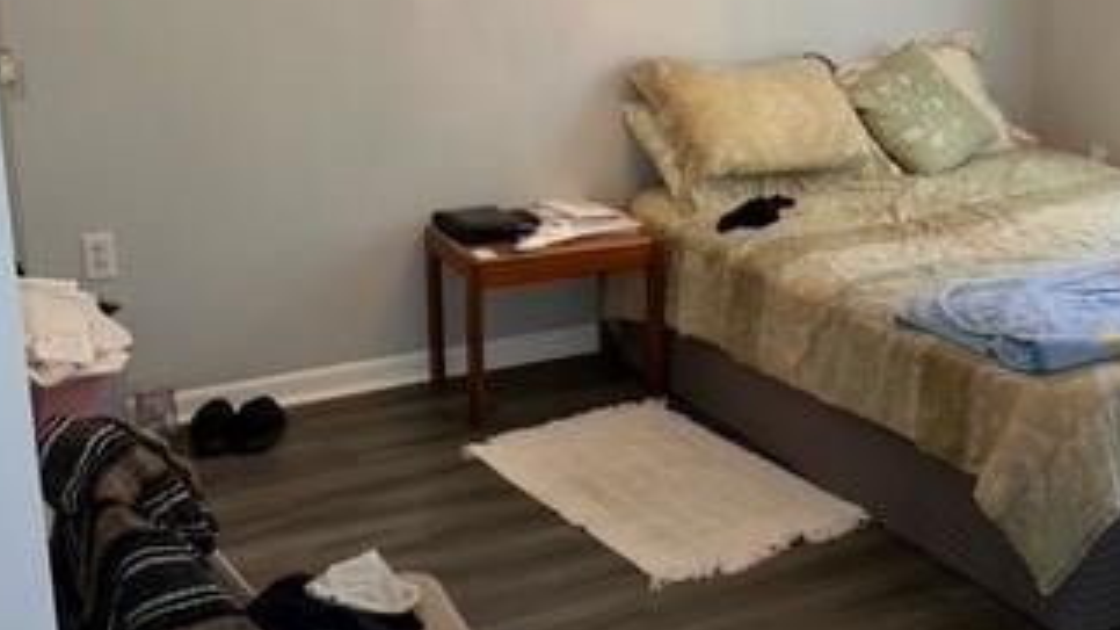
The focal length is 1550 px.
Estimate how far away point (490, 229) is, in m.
4.30
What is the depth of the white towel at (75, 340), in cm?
302.5
